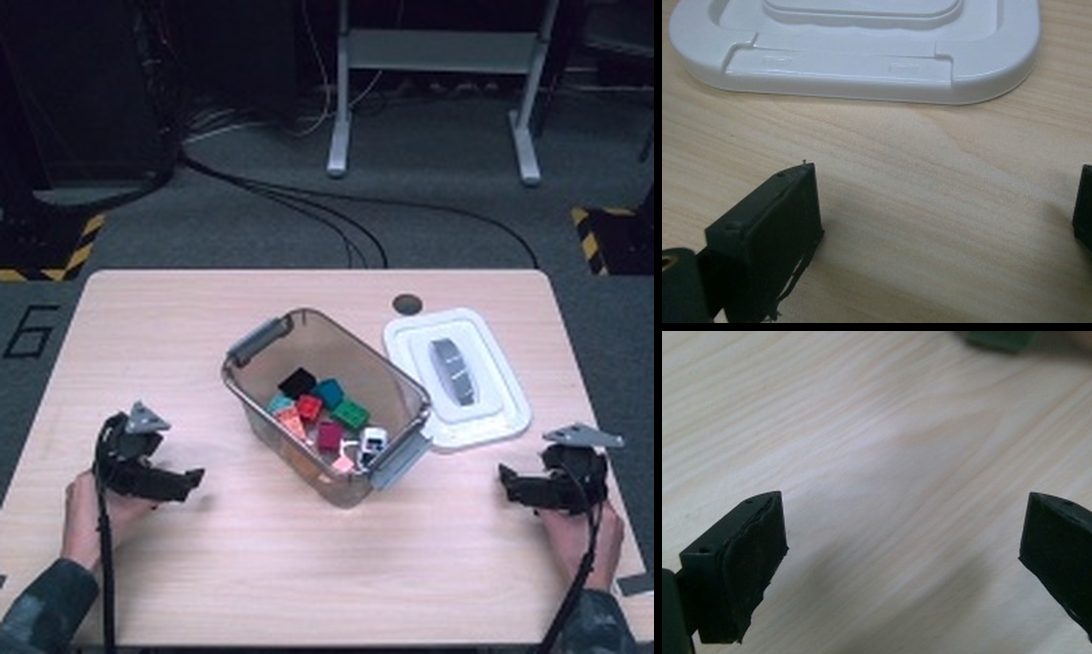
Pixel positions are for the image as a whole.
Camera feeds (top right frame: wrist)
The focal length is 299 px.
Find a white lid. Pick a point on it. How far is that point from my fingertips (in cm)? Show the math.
Where the fingertips would meet: at (942, 176), depth ≈ 11.2 cm
White lid: at (855, 56), depth ≈ 12.3 cm
Forward = object depth - fingertip depth = 12.3 - 11.2 = 1.1 cm
Right of the fingertips ≈ -3.5 cm
Down from the fingertips ≈ -4.9 cm
Straight-line distance = √(forward² + right² + down²) = √(1.1² + (-3.5)² + (-4.9)²) = 6.1 cm
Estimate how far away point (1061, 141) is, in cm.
11.6
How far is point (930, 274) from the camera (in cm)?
9.3
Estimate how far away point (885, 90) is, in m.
0.120
